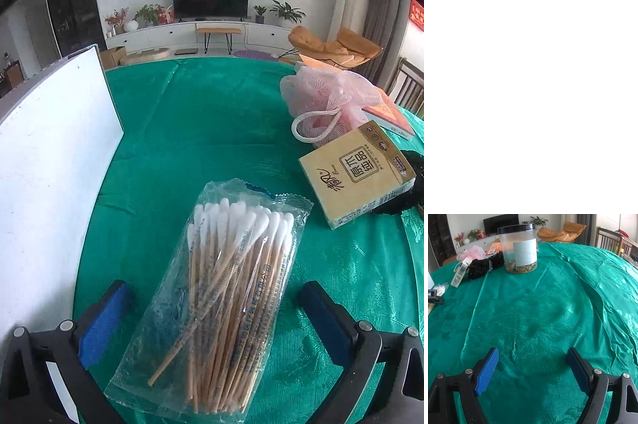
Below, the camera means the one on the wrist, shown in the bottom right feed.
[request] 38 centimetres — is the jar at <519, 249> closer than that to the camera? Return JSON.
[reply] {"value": true}
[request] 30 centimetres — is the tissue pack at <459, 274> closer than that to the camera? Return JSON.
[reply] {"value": true}
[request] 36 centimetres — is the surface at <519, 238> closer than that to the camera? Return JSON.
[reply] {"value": true}
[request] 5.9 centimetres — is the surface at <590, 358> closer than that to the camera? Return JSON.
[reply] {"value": false}
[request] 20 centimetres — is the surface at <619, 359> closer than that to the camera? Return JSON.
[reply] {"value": true}
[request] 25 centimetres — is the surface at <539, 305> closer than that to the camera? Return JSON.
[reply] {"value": true}
